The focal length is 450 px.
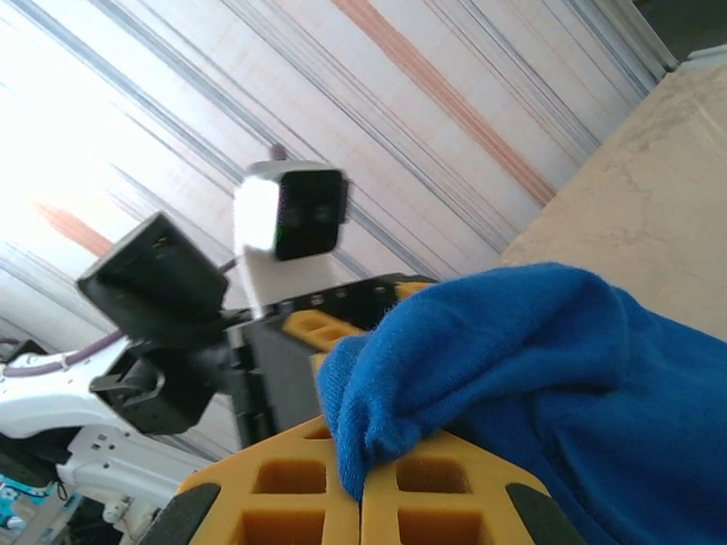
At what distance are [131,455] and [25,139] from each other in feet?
1.626

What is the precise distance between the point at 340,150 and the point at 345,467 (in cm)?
66.2

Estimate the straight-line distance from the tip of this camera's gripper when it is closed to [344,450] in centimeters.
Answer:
2.9

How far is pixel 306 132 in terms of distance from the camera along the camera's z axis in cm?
67.8

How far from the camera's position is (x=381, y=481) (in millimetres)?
65

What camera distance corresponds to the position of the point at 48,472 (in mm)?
429

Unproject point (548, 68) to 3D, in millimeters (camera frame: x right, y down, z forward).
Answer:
(288, -310, 684)

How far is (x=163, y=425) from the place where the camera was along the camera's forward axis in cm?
29.7

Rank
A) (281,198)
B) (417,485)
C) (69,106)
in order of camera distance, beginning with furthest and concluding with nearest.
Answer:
1. (69,106)
2. (281,198)
3. (417,485)

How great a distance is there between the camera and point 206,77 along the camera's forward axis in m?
0.642

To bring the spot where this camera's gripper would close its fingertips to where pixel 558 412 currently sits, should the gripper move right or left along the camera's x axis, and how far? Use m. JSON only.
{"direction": "right", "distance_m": 0.037}

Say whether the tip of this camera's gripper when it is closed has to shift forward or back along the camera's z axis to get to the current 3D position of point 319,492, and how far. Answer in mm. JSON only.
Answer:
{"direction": "back", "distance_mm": 23}

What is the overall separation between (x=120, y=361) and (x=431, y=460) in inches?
12.15

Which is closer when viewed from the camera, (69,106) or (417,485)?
(417,485)

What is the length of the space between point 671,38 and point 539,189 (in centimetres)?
27.7

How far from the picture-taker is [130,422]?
30.8cm

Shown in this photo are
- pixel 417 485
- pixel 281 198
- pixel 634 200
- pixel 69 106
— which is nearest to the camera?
pixel 417 485

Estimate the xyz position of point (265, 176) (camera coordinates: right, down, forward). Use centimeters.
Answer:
(-4.2, -4.1, 19.8)

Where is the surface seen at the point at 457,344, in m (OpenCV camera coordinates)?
(0.017, 0.013, 0.079)

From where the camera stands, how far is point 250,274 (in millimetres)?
213

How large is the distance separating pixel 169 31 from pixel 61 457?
21.58 inches

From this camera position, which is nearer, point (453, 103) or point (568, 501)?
point (568, 501)

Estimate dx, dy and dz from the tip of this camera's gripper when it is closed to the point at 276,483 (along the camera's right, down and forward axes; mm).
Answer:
(-14, 1, -22)

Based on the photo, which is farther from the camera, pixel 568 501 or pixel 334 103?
pixel 334 103

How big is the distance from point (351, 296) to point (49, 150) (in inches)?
25.59

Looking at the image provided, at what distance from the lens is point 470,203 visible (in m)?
0.737

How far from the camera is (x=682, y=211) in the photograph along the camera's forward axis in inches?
18.15
